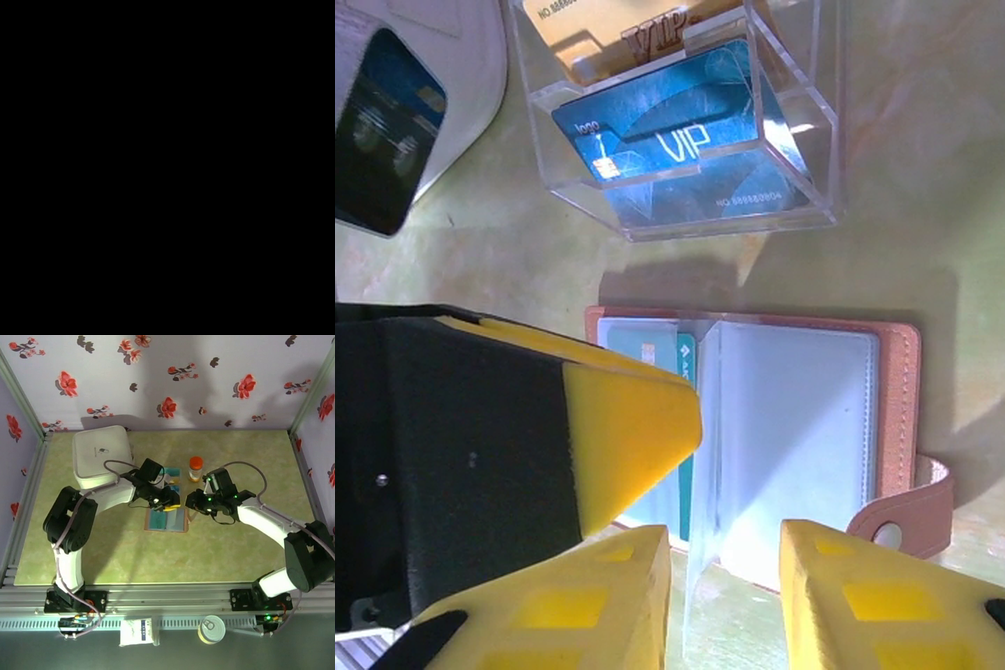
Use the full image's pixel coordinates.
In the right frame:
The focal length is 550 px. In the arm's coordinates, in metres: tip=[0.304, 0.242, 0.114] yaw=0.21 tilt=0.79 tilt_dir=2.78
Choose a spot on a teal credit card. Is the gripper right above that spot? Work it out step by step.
Teal credit card: pixel (686, 482)
Going straight down, the gripper lands at: (930, 439)
Error right in the image ~ -0.093 m
Error up in the image ~ -0.027 m
Image right, in the arm's axes = (cos(yaw), sin(yaw)) = (cos(0.21), sin(0.21)) = (0.978, 0.208)
Image up, in the arm's axes = (-sin(yaw), cos(yaw)) = (-0.208, 0.978)
Move = error right * image right + error up * image up = -0.093 * (0.978, 0.208) + (-0.027) * (-0.208, 0.978) = (-0.085, -0.046) m
New position = tip + move = (0.304, 0.242) + (-0.085, -0.046) = (0.219, 0.196) m
Length of the move = sqrt((-0.085)**2 + (-0.046)**2) = 0.097 m
Lined up (within 0.02 m)? 0.097 >= 0.02, so no
